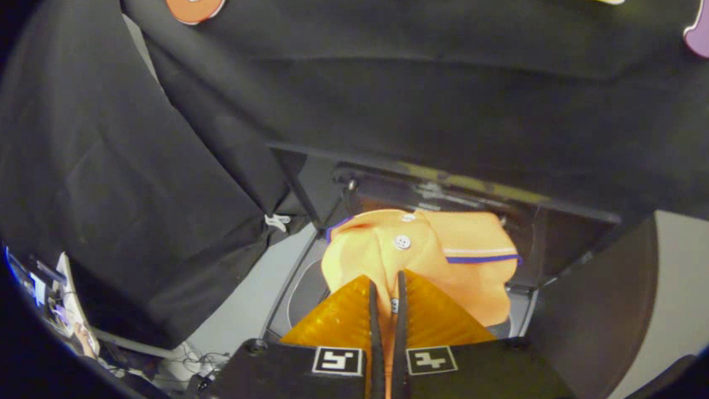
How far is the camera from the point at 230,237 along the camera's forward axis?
1218mm

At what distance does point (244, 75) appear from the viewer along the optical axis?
627 millimetres

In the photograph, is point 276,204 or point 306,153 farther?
point 276,204

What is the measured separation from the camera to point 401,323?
3.84 inches

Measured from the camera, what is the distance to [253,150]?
3.295 feet

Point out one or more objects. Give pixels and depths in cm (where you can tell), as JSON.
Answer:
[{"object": "grey panel", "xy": [685, 281]}, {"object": "orange shirt", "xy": [426, 251]}, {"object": "washing machine", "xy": [250, 306], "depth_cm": 108.0}, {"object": "booth wall", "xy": [392, 88], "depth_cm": 49.9}]

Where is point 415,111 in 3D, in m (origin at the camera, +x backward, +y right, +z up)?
(-0.531, 0.126, 0.211)

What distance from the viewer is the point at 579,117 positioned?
350mm

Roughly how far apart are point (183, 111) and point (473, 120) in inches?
36.59

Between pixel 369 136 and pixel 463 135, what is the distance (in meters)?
0.238

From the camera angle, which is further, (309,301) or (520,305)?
(309,301)

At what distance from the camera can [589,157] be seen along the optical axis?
405mm

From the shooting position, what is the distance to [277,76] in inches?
23.18

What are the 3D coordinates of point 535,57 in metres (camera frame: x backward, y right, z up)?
(-0.302, 0.288, 0.257)

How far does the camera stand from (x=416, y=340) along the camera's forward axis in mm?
85

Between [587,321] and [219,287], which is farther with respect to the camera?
[219,287]

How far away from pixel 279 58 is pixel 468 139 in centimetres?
48.7

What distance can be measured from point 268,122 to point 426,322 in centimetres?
81.8
